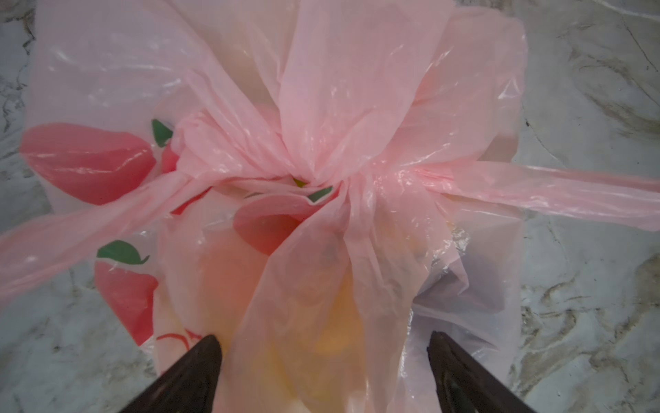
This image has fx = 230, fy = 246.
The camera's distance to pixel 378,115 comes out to 9.0 cm.
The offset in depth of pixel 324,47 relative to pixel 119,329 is -9.5 cm.
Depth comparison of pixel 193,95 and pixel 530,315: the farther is pixel 530,315.
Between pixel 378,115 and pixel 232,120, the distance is 5.8 cm.
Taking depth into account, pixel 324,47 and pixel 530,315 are 22.6 cm apart.
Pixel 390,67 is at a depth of 8.6 cm.
